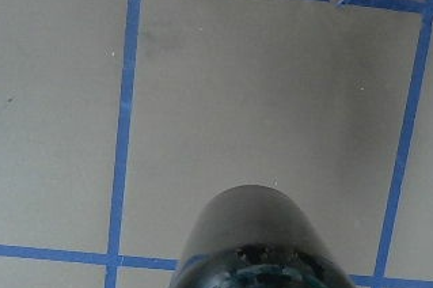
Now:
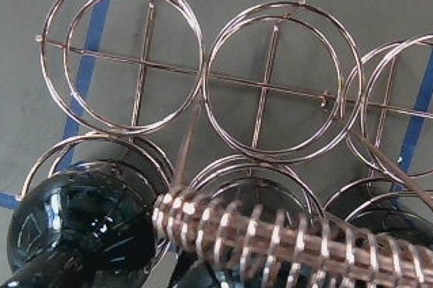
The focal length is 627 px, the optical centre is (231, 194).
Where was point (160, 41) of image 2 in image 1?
out of view
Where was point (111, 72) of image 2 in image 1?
out of view
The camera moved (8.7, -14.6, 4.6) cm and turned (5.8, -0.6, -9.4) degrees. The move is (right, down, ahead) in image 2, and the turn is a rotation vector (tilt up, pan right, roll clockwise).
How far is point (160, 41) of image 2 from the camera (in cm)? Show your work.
In image 1: out of view, so can't triangulate
Depth by eye: about 43.9 cm
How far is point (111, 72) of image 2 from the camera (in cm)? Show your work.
In image 1: out of view, so can't triangulate
Depth by eye: about 44.3 cm
